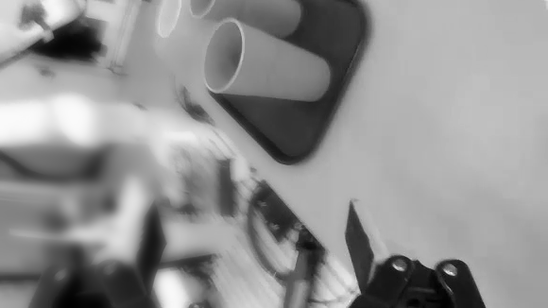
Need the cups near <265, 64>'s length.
17.0 cm
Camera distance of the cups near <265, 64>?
37.4 cm
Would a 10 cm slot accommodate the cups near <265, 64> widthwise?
Yes
